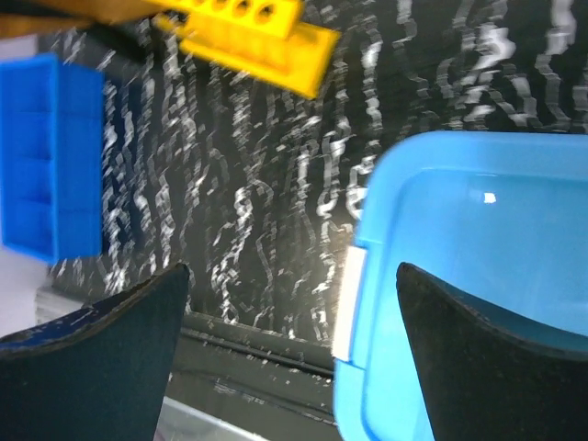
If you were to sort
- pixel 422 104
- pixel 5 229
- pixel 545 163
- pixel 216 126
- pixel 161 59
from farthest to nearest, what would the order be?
pixel 5 229, pixel 161 59, pixel 216 126, pixel 422 104, pixel 545 163

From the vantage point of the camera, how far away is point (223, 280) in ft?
1.778

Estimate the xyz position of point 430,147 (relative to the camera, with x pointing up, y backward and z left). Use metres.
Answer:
(0.046, -0.213, -0.079)

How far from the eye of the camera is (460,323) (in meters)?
0.091

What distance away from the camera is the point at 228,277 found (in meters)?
0.537

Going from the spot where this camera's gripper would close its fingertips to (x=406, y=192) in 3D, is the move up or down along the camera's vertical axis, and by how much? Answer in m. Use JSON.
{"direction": "up", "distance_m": 0.039}

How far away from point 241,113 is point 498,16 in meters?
0.319

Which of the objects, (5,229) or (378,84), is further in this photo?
(5,229)

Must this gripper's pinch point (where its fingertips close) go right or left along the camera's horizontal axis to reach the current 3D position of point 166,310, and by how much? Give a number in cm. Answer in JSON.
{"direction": "left", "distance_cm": 4.3}

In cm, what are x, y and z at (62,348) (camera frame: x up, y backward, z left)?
(-2.4, -6.8, 4.5)

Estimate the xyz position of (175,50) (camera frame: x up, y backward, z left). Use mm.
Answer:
(268, -551, 188)

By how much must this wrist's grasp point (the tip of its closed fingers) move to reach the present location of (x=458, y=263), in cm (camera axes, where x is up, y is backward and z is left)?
(-0.4, -6.5, -9.8)

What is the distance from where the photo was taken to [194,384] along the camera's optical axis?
23.04 inches

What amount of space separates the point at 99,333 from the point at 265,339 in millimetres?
457

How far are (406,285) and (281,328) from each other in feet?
1.277

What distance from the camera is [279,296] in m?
0.496

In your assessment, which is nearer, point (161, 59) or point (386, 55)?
point (386, 55)

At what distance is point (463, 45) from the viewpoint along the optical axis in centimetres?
36.3

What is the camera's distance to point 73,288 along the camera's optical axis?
74.2 cm

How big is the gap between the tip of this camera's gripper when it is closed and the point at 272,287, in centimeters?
35.9

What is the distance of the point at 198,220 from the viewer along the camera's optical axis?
1.822ft

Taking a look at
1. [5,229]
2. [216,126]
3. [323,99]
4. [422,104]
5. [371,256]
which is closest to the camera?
[371,256]

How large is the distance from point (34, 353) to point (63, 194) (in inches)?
25.56

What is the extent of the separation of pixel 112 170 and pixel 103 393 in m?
0.649

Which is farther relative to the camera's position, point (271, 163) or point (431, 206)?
point (271, 163)

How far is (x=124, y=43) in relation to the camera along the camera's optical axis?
586 millimetres

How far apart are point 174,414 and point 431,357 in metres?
0.636
